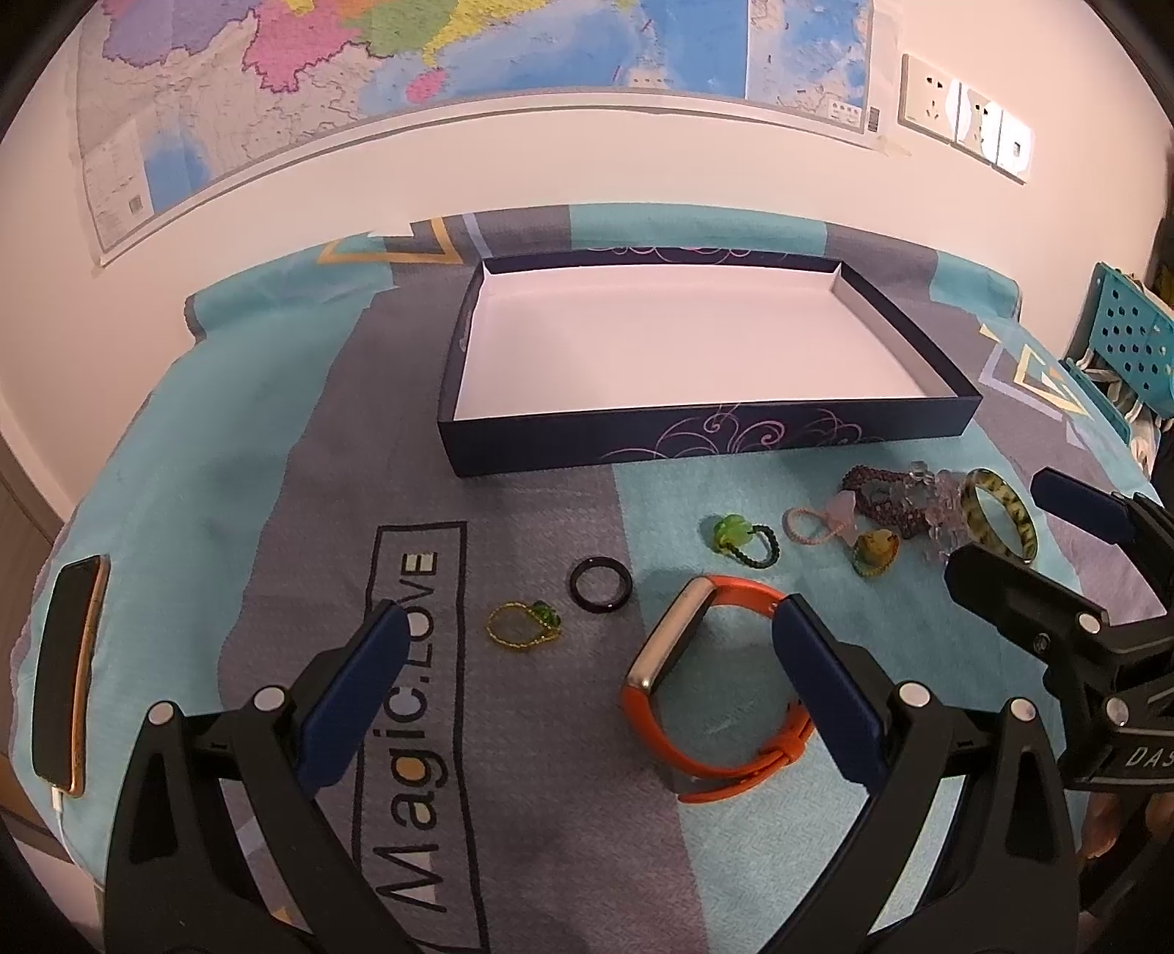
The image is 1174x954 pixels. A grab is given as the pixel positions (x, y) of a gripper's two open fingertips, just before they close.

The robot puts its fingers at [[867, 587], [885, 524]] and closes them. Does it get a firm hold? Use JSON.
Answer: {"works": true}

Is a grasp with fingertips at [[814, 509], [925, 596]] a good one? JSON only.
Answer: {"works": false, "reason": "blocked"}

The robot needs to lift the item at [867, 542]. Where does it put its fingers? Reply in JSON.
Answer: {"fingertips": [[861, 588], [883, 520]]}

